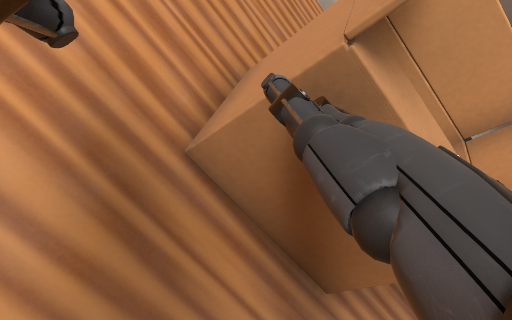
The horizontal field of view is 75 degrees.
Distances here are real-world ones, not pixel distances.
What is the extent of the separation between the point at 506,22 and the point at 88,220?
354 millimetres

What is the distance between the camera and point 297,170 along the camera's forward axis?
0.240m

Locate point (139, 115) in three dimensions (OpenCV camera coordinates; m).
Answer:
(-0.088, -0.034, 0.249)

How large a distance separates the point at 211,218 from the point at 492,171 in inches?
10.00

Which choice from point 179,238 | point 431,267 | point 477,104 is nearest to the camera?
point 431,267

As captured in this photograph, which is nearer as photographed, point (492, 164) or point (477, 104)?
point (492, 164)

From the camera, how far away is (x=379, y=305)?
39.3 centimetres

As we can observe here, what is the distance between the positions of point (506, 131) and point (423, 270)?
0.339 metres

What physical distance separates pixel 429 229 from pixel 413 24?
293 millimetres

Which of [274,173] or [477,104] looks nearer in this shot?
[274,173]

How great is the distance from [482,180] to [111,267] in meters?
0.189

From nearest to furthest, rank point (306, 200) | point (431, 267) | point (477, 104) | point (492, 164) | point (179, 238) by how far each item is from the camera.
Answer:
point (431, 267), point (179, 238), point (306, 200), point (492, 164), point (477, 104)

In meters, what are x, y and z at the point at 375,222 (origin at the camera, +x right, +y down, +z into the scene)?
(0.027, 0.014, 0.076)

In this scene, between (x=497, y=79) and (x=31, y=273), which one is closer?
(x=31, y=273)

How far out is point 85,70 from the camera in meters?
0.231

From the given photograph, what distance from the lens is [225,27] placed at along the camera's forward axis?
386 mm

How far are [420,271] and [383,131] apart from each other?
0.047 metres

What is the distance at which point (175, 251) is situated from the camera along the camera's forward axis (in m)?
0.227

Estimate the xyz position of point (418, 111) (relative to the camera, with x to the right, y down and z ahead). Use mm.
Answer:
(112, -33, 228)

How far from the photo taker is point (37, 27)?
8.0 centimetres

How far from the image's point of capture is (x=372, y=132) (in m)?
0.100

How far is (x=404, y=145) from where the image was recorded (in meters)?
0.088

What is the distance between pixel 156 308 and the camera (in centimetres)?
20.3
